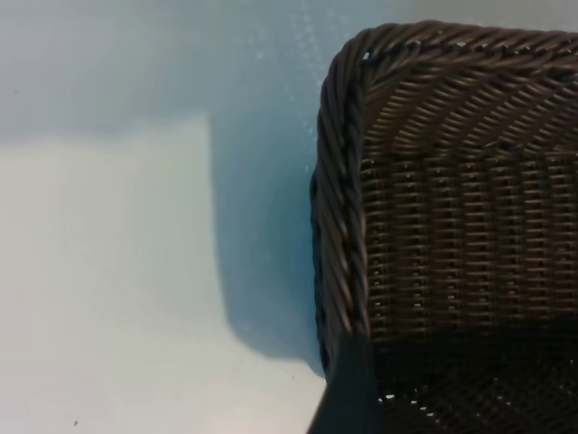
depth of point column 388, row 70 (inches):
6
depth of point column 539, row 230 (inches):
10
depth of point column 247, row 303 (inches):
9
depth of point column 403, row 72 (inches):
6
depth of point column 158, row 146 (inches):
8
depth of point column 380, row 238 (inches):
9
